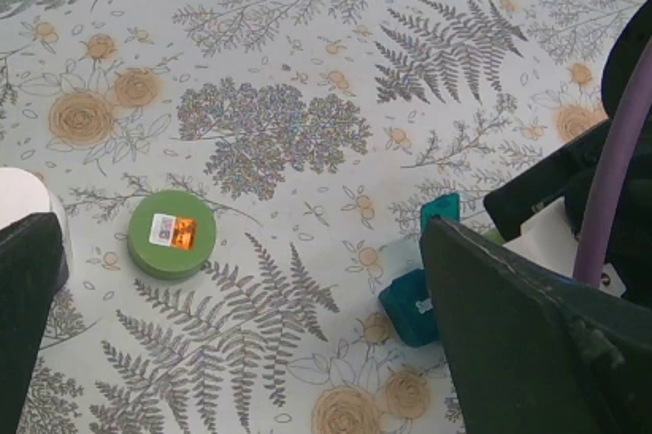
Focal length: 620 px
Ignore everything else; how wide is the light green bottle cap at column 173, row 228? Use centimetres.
5 cm

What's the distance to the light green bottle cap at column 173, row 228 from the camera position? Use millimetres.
349 mm

